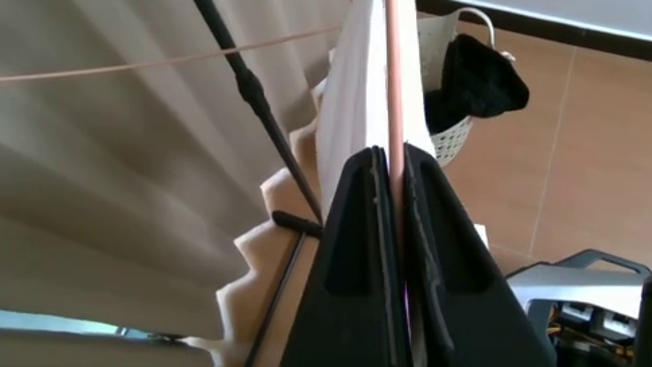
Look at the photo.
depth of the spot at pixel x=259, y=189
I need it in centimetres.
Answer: 138.9 cm.
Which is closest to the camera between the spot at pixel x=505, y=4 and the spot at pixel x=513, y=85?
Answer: The spot at pixel x=513, y=85.
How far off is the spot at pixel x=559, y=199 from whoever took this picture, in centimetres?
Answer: 132.1 cm.
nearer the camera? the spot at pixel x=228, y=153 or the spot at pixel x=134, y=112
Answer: The spot at pixel x=134, y=112.
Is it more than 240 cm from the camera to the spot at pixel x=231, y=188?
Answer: No.
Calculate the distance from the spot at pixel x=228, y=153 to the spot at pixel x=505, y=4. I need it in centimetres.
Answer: 111.7 cm.
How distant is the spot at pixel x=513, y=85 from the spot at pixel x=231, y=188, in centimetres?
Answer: 78.5 cm.
